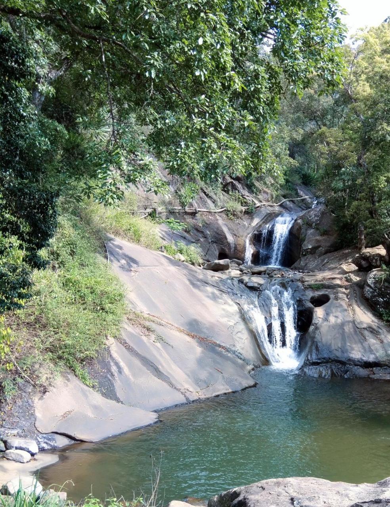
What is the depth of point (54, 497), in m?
4.289
